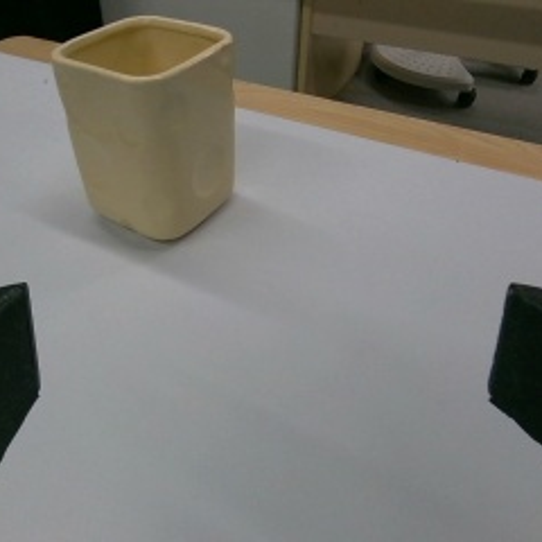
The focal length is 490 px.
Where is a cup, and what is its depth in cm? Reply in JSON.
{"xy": [175, 75], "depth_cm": 24.0}
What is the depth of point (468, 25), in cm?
122.6
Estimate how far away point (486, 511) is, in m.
0.189
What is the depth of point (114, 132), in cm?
26.2
